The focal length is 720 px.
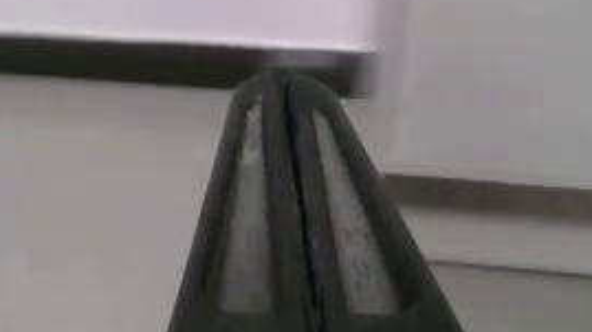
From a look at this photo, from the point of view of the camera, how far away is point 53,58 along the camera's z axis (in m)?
0.820

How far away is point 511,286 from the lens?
67.1 centimetres

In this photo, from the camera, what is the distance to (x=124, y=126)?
78.9 centimetres

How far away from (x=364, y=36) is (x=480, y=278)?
0.275 metres

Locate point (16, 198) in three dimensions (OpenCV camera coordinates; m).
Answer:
(-0.292, 0.035, 0.731)

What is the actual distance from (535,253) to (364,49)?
0.887ft

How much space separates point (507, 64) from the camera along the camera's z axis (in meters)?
0.514

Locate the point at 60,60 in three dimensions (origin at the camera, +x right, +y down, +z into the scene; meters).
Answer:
(-0.277, -0.124, 0.821)

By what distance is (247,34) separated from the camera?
2.590 ft

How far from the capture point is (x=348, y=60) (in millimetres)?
797

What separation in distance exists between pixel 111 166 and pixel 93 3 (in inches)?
7.23

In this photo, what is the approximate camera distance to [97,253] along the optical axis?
0.689m

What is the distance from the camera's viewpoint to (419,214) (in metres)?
0.688

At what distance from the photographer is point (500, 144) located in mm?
571

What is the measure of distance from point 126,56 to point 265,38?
0.530ft

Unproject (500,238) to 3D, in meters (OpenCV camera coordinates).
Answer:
(0.183, 0.065, 0.682)
